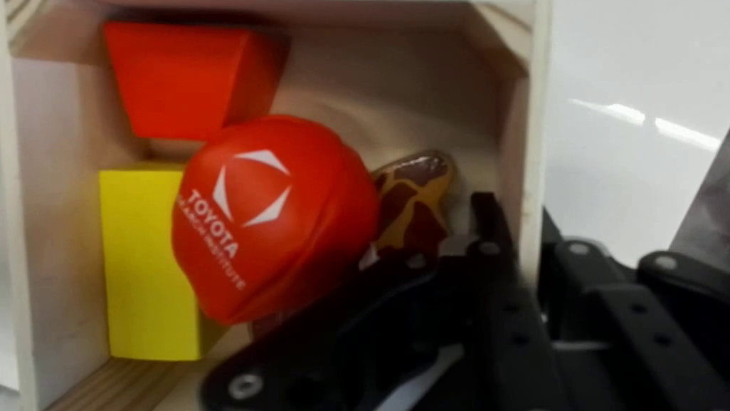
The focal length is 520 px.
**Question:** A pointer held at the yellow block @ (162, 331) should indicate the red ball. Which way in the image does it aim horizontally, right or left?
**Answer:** right

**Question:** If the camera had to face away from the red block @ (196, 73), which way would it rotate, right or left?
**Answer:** right

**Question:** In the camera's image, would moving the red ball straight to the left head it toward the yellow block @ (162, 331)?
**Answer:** yes

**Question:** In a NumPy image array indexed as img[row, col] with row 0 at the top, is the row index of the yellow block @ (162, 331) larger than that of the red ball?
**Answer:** yes

